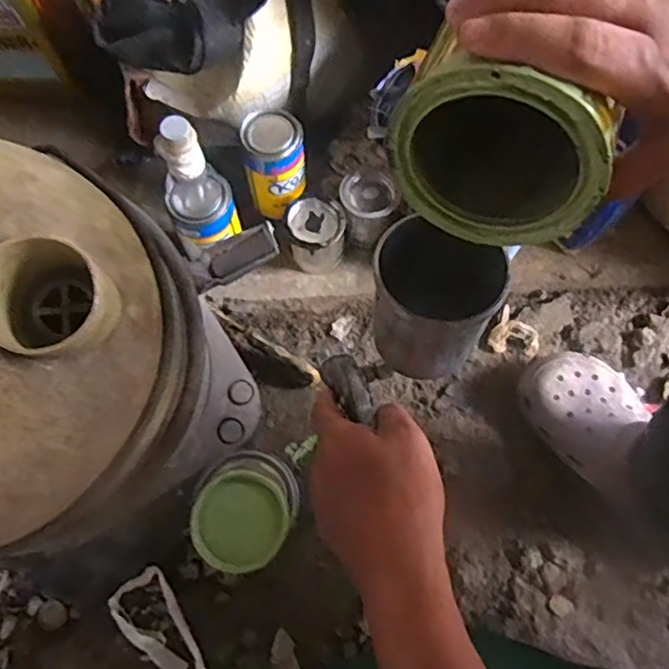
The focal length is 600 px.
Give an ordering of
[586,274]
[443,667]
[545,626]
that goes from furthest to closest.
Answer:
[586,274]
[545,626]
[443,667]

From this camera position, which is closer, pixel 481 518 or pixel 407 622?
pixel 407 622

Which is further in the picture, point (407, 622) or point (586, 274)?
point (586, 274)

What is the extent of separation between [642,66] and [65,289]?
31.4 centimetres

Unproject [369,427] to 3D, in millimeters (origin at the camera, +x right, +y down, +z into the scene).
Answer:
(23, 61, 392)

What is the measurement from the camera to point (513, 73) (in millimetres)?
248

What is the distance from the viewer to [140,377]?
36.8 cm

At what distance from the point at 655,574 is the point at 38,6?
0.989 meters

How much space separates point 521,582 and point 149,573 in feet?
1.376

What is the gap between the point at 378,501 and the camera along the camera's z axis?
0.359m

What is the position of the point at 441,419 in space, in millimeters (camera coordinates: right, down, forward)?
(133, 105, 745)

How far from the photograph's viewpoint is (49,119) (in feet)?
2.758

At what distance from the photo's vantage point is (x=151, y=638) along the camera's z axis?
0.660 metres

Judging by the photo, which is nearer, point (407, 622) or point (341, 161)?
point (407, 622)

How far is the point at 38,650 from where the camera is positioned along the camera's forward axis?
0.657m

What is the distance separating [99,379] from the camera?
1.124 ft

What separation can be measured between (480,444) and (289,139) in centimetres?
43.1

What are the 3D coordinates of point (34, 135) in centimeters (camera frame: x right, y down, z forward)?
(-42.4, -28.1, 84.6)

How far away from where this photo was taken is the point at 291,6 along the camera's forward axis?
2.203ft

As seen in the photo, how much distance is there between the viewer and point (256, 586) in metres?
0.682

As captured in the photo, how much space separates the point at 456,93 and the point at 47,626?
27.27 inches

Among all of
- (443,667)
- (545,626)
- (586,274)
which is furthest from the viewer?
(586,274)

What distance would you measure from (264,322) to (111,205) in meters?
0.403
